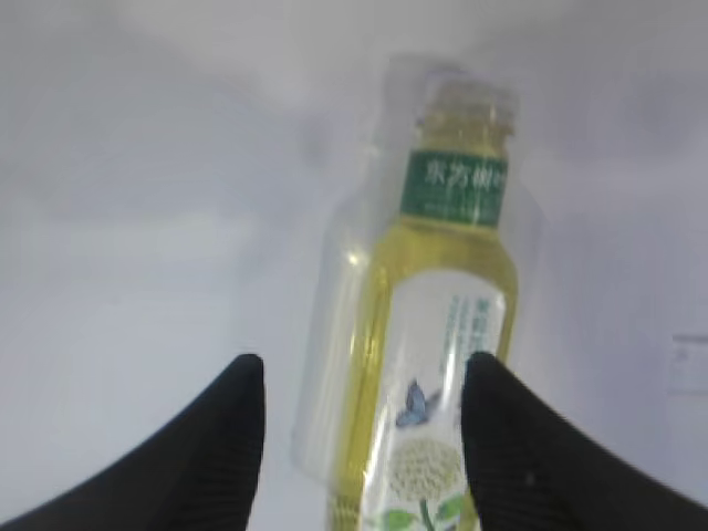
The fingertips would come level with the bottle at [443, 331] after a forward move of 7.4 centimetres.
With respect to the gripper tips, the lateral displacement of the bottle at [443, 331] is 3.0 centimetres right.
